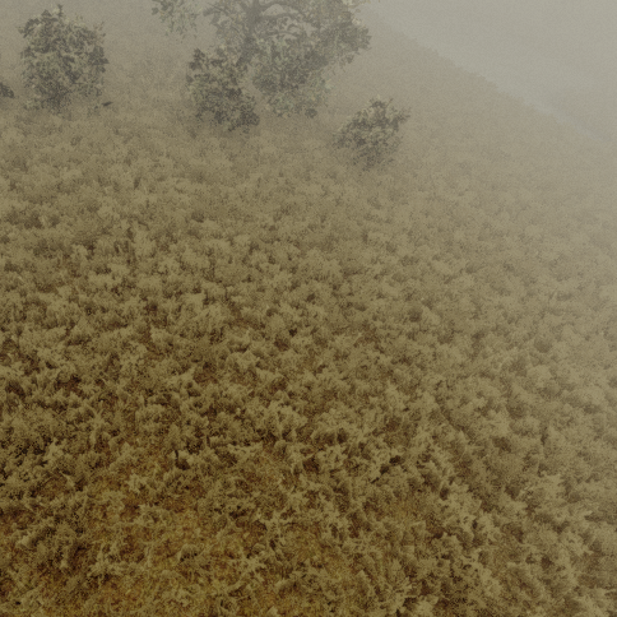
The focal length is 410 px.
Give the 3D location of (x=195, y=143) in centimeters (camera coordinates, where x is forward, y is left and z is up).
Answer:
(1444, 406, 586)

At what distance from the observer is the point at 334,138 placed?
665 inches

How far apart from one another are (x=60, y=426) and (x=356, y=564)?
5.18m

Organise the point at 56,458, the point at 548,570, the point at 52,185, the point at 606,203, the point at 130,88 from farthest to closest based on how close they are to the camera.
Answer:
the point at 606,203 → the point at 130,88 → the point at 52,185 → the point at 548,570 → the point at 56,458

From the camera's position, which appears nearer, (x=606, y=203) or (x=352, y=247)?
(x=352, y=247)

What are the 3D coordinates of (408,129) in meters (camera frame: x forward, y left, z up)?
(20.59, -4.70, 8.59)

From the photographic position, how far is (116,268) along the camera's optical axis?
29.3 feet

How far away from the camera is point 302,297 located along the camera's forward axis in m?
10.2

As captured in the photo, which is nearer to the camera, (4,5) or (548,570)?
(548,570)

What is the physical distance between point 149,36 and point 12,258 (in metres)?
19.2

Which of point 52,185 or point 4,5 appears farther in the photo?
point 4,5

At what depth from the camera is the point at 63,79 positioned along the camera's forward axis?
45.0ft

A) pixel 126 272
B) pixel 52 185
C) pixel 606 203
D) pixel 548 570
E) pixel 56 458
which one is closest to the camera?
pixel 56 458

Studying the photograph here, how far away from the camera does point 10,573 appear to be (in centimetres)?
485

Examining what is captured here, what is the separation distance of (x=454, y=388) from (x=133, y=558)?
22.8ft

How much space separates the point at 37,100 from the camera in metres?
13.2

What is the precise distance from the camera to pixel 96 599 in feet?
16.6

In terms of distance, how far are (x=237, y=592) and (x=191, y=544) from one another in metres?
0.94

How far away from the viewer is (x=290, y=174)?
1388 cm

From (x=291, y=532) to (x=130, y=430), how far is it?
10.6ft
